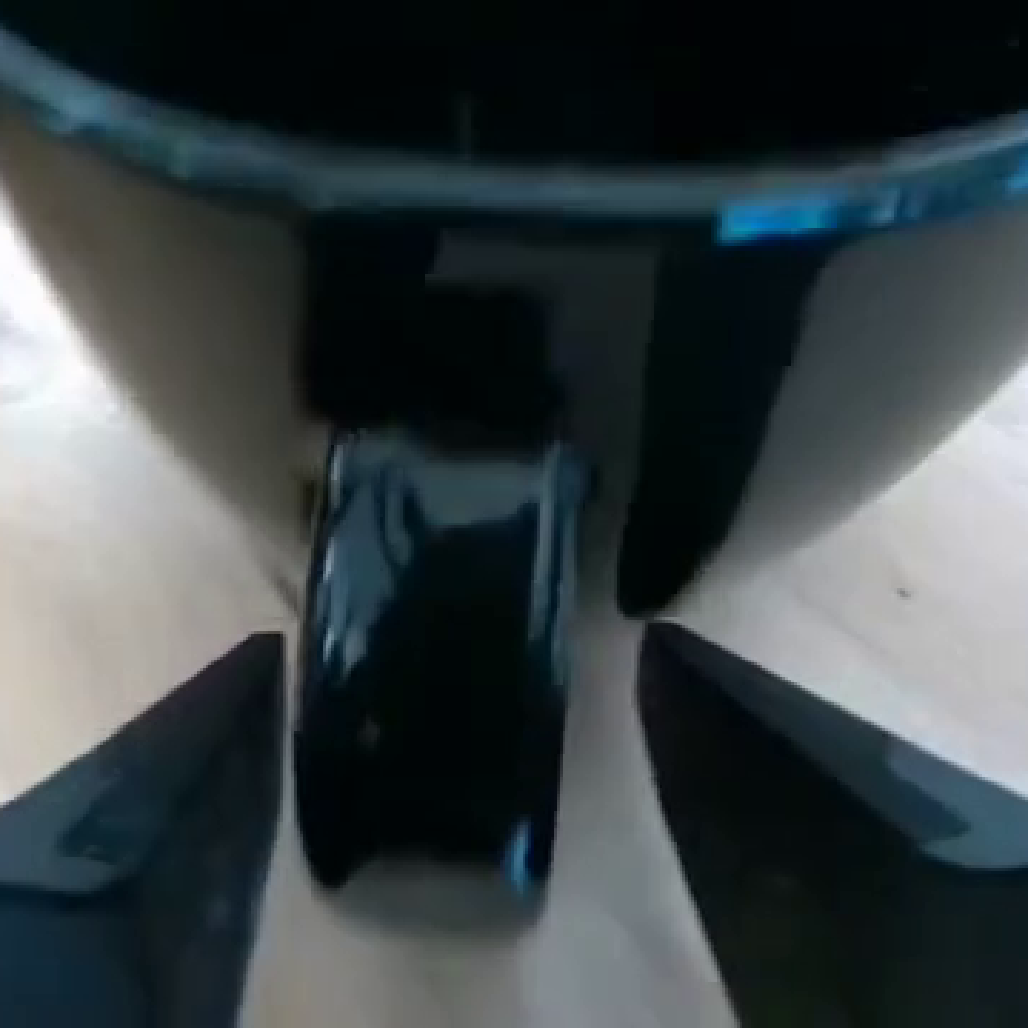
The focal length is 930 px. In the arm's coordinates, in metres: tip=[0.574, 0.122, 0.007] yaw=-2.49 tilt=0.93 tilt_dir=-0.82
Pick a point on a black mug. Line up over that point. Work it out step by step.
Black mug: pixel (638, 281)
Spot straight below the gripper: (468, 670)
Error right in the picture ≈ 0.013 m
Error up in the picture ≈ -0.003 m
Picture right, in the arm's axes = (cos(yaw), sin(yaw)) = (cos(-2.49), sin(-2.49)) = (-0.795, -0.606)
Picture up, in the arm's axes = (-sin(yaw), cos(yaw)) = (0.606, -0.795)
Move = error right * picture right + error up * picture up = 0.013 * (-0.795, -0.606) + (-0.003) * (0.606, -0.795) = (-0.012, -0.005) m
Goal = tip + move = (0.574, 0.122) + (-0.012, -0.005) = (0.562, 0.117) m
Distance to move = sqrt((-0.012)^2 + (-0.005)^2) = 0.013 m
Lined up before the move (within 0.02 m)? 0.013 < 0.02, so yes
